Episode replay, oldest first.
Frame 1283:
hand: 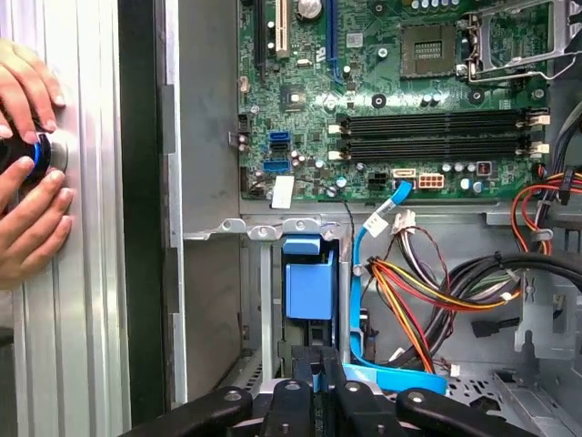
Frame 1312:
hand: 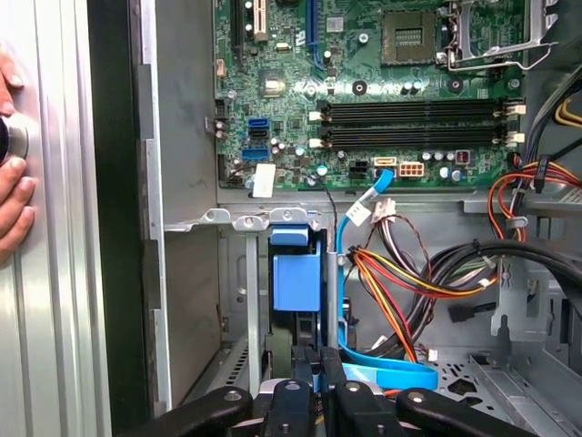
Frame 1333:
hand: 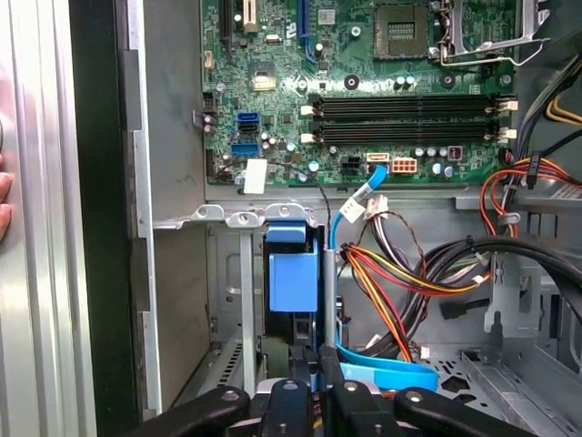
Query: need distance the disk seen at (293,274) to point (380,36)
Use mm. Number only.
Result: 218
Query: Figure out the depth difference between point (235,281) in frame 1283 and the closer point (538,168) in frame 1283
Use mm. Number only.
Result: 55
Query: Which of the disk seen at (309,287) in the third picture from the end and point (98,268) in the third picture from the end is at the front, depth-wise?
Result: disk seen at (309,287) in the third picture from the end
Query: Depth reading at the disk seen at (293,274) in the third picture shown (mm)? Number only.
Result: 158
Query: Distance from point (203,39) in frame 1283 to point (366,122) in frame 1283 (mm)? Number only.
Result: 137
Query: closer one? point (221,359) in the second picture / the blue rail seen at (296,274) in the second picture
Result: blue rail seen at (296,274) in the second picture
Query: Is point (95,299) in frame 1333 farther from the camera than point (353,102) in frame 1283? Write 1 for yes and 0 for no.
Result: 0
